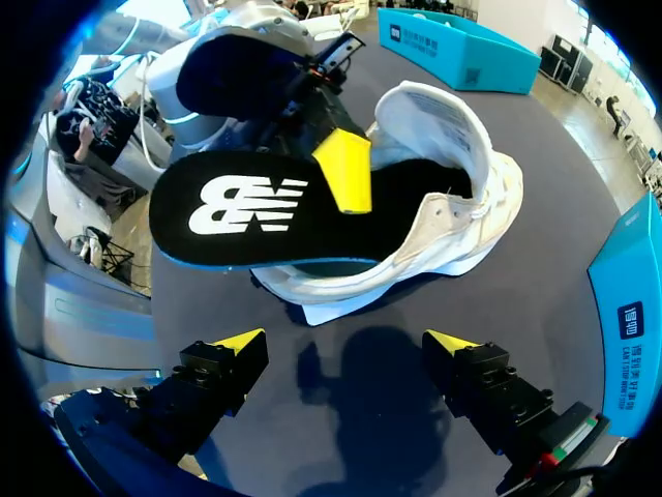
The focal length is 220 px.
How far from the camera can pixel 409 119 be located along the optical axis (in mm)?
108

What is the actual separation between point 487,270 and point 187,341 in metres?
0.368

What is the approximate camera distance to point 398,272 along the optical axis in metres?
0.128

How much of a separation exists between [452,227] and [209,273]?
26.6cm

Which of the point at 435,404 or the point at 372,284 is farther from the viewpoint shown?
the point at 435,404

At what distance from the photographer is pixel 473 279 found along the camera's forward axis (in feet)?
0.646

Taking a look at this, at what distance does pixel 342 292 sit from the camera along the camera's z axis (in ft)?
0.432

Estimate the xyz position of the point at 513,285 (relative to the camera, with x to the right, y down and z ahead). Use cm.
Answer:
(18.7, 3.4, 18.7)

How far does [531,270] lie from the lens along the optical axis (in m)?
0.188

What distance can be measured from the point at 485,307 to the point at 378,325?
115 millimetres

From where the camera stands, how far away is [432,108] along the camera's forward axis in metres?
0.087

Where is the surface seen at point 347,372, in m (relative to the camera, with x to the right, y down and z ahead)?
(0.002, 0.111, 0.184)

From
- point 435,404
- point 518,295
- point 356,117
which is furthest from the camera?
point 356,117

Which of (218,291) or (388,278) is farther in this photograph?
(218,291)

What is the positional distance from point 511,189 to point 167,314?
17.26 inches

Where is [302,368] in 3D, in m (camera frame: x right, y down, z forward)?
(-0.042, 0.111, 0.189)

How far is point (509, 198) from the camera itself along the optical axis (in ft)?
0.495

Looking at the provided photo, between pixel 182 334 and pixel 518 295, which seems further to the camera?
pixel 182 334

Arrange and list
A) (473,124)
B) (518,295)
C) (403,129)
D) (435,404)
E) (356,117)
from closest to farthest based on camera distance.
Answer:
(473,124) < (403,129) < (435,404) < (518,295) < (356,117)

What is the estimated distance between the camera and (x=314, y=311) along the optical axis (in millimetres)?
197

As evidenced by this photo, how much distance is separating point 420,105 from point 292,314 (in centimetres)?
20.5

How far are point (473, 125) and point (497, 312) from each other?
0.628ft

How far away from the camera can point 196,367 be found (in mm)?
61
